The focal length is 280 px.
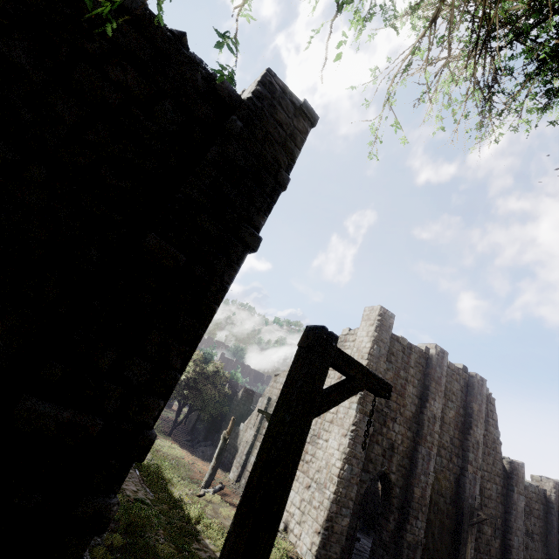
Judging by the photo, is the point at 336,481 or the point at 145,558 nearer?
the point at 145,558

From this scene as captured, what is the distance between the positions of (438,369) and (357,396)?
657cm

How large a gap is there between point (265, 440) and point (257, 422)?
20733 mm

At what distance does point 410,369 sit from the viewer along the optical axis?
16859 mm

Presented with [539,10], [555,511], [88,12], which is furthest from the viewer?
[555,511]

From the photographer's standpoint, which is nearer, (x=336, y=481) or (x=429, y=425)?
(x=336, y=481)

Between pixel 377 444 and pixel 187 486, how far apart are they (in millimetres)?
10182

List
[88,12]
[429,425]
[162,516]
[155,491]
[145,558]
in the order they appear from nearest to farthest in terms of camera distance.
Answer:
[88,12] → [145,558] → [162,516] → [155,491] → [429,425]

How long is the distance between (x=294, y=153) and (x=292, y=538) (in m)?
16.9

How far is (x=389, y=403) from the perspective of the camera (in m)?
15.6

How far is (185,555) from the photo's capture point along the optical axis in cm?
856

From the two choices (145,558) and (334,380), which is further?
(334,380)

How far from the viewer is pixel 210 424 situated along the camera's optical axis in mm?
28703

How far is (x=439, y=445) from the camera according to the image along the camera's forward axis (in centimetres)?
1659

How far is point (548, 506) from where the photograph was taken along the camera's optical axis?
788 inches

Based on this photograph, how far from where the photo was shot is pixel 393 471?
48.3 ft

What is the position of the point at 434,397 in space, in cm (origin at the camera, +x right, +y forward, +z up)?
(924, 1666, -705)

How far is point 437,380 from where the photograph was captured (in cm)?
1708

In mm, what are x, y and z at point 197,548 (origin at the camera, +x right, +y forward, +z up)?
(-2744, 9391, -9024)

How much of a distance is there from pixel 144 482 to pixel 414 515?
1342 centimetres

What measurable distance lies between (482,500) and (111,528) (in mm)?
20648

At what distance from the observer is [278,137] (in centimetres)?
491

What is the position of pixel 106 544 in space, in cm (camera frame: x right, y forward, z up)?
(-477, 768, -729)
